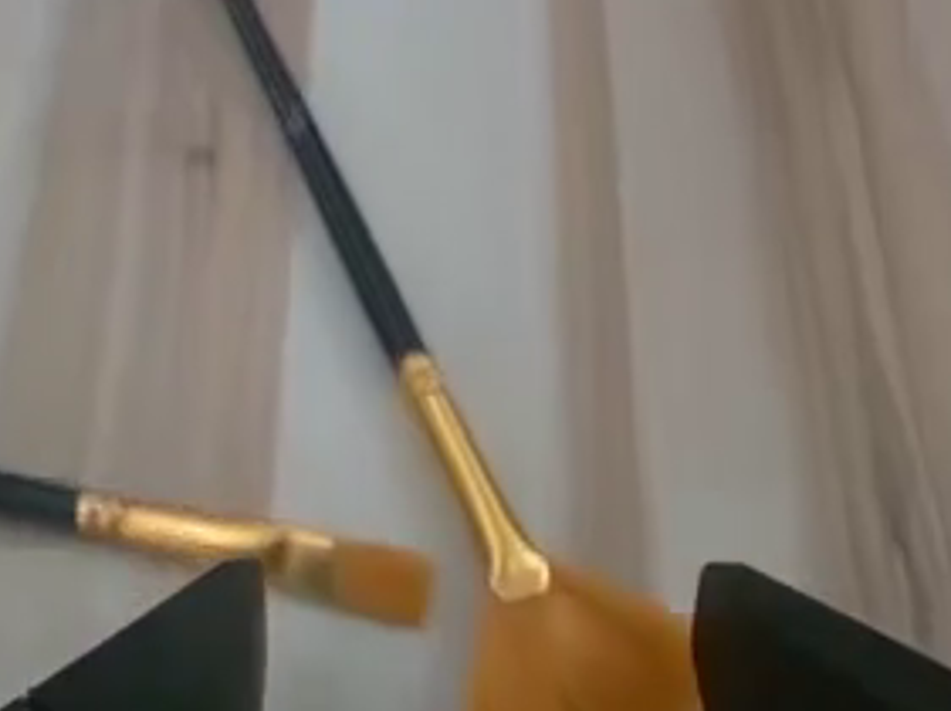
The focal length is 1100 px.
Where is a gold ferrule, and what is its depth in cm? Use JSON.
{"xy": [516, 560], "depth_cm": 12.2}
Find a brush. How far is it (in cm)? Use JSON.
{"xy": [357, 577], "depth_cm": 12.3}
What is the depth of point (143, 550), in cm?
12.8
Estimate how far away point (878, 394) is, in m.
0.128
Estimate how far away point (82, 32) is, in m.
0.172
